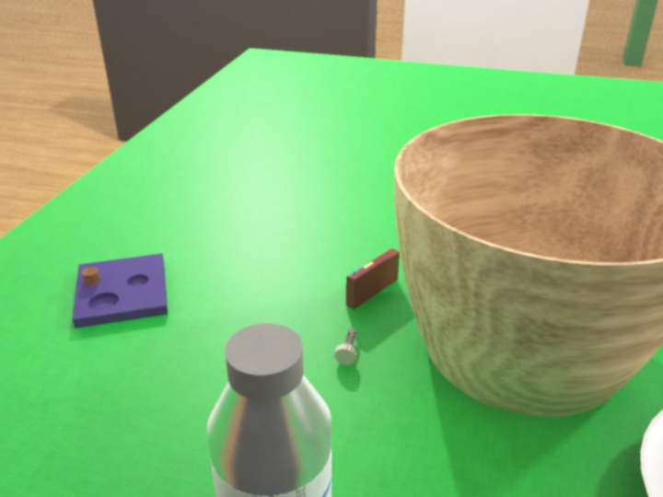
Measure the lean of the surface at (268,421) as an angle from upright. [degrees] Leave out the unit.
26
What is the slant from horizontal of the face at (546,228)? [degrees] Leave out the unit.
75
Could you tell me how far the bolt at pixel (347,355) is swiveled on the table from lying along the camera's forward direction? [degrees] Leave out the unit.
12
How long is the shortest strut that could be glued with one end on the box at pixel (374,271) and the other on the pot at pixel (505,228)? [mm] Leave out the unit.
32
